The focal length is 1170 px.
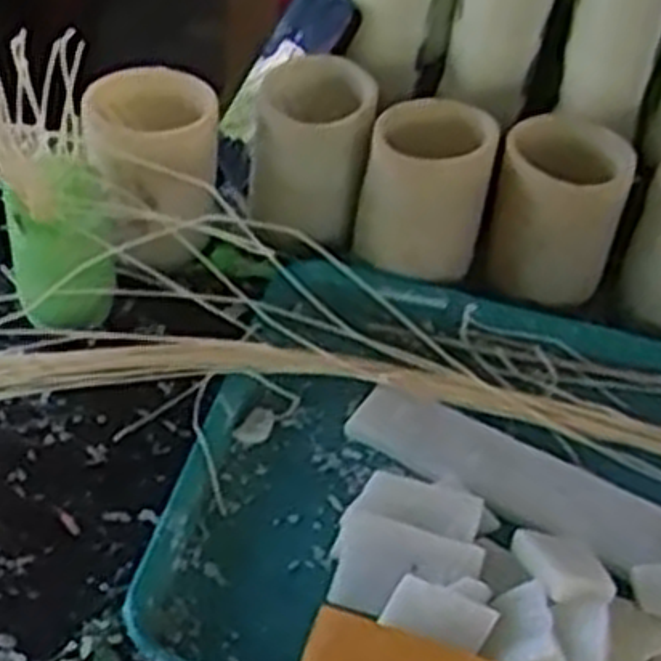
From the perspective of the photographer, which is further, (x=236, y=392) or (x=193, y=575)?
(x=236, y=392)

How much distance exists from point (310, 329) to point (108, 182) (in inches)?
6.51

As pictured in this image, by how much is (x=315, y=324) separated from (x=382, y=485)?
14.5cm

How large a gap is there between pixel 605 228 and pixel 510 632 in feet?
1.12

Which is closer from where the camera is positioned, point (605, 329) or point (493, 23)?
point (605, 329)

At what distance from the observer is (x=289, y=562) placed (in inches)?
26.72

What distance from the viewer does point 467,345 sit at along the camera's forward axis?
0.83 meters

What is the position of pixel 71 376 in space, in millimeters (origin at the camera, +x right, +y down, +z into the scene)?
(-172, 30, 773)

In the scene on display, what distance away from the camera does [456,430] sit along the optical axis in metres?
0.75

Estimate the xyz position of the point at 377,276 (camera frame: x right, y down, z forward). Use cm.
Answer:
(3.3, -3.7, 84.2)

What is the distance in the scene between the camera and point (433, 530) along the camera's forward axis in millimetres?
661

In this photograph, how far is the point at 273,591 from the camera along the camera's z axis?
662mm

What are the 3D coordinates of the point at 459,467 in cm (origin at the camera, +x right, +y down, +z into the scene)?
(8.0, 8.5, 72.2)

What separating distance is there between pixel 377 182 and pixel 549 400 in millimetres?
196

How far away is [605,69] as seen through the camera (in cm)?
97.9

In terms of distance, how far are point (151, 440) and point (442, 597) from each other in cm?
23.6

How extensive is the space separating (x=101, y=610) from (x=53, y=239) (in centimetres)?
24.8

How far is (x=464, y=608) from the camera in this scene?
0.62 meters

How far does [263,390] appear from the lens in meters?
0.77

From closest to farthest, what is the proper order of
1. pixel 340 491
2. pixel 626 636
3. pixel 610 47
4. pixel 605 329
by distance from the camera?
pixel 626 636
pixel 340 491
pixel 605 329
pixel 610 47

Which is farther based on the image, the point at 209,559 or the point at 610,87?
the point at 610,87

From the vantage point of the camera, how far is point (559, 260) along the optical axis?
0.85 metres

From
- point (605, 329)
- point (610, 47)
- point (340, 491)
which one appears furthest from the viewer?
point (610, 47)
